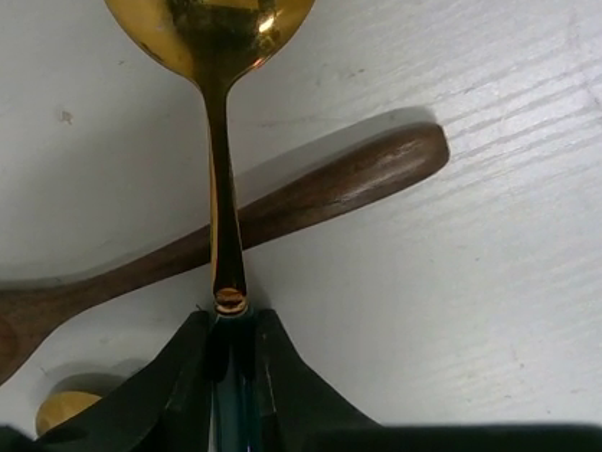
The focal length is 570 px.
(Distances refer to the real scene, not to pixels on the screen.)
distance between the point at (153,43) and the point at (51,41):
0.027 m
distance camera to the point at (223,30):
0.100 m
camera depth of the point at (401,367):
0.160 m
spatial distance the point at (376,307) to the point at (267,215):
0.042 m
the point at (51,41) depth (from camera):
0.111 m
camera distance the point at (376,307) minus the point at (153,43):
0.048 m
